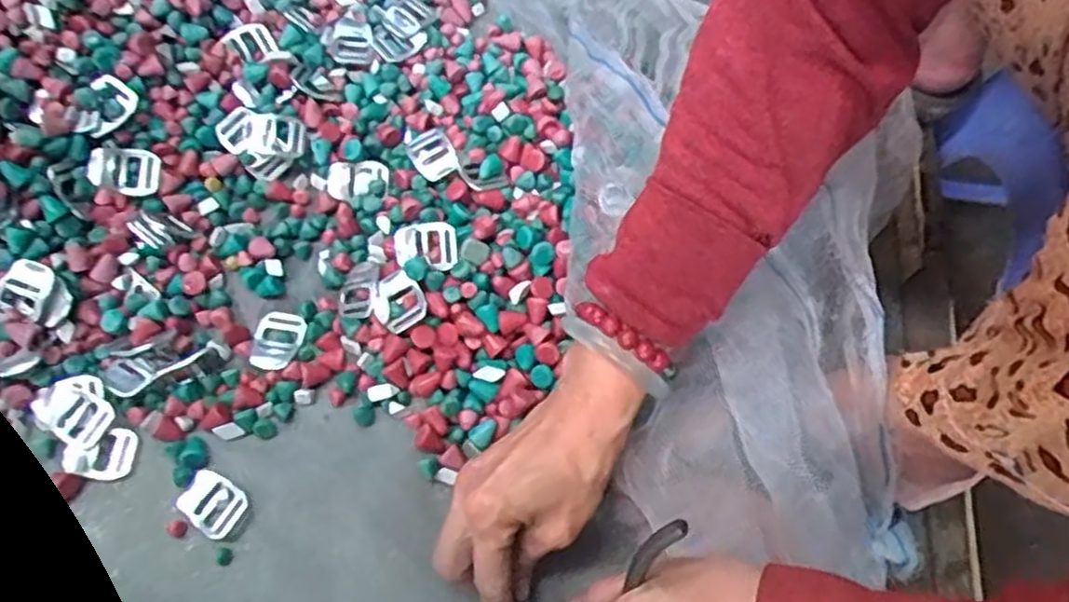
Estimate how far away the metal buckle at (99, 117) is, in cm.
46.7
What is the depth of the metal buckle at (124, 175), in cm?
47.1
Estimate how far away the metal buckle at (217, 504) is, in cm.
41.6
